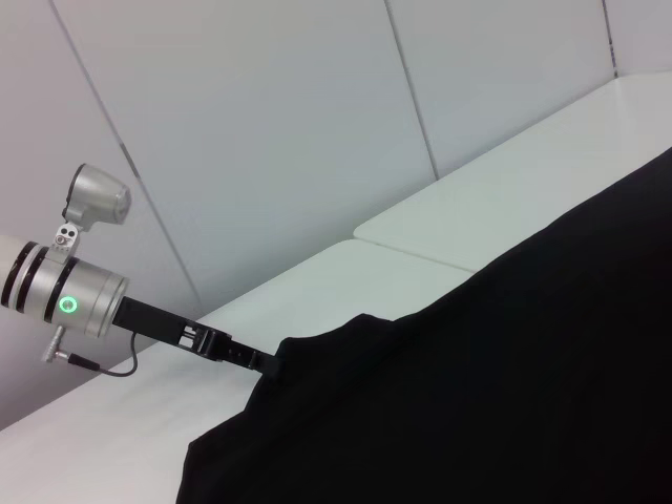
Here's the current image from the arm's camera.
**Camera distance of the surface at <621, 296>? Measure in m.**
approx. 0.519 m

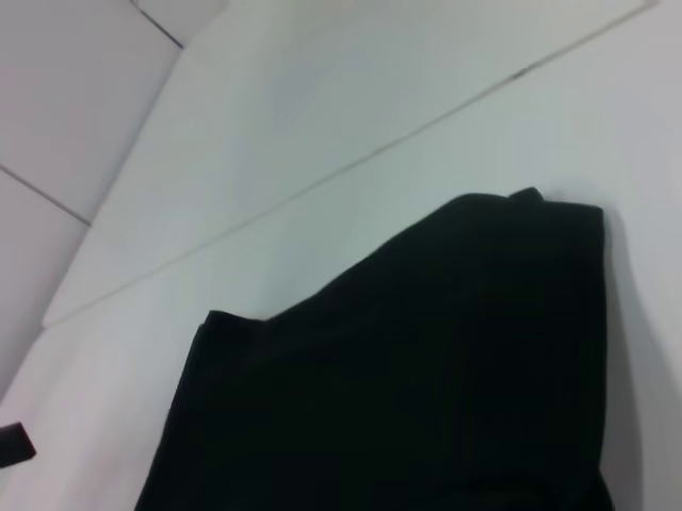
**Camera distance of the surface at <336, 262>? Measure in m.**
approx. 0.411 m

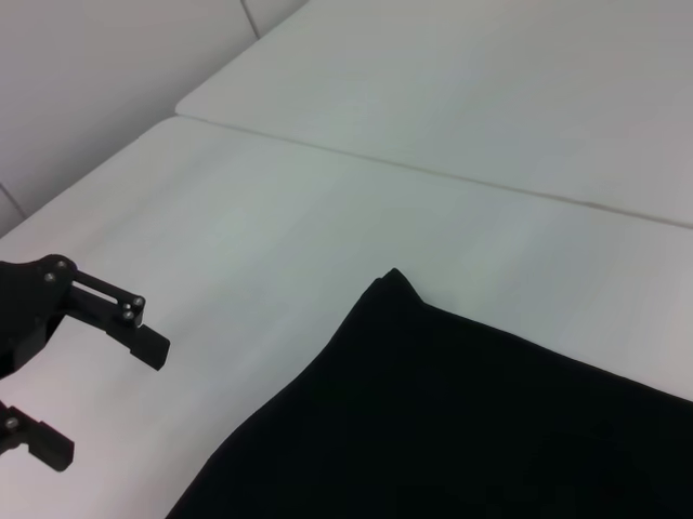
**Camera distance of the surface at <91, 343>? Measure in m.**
approx. 0.544 m

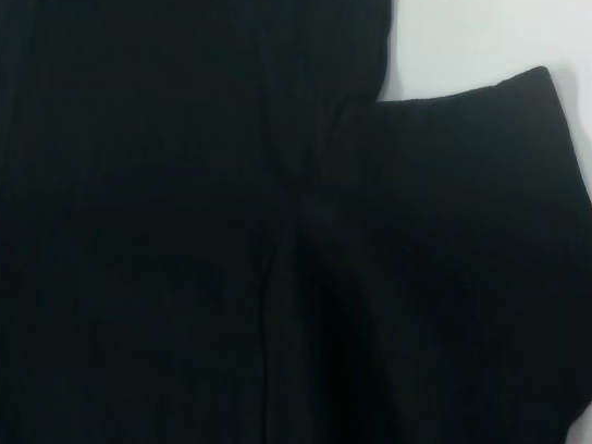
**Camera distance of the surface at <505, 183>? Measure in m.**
approx. 0.245 m

